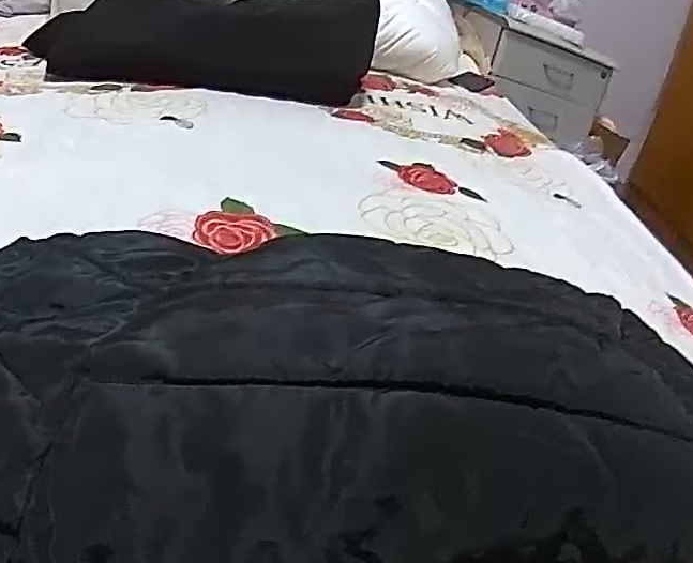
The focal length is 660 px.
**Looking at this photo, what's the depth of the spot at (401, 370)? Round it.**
approx. 9 inches

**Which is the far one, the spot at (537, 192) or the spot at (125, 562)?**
the spot at (537, 192)

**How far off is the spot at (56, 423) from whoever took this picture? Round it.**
approx. 8 inches

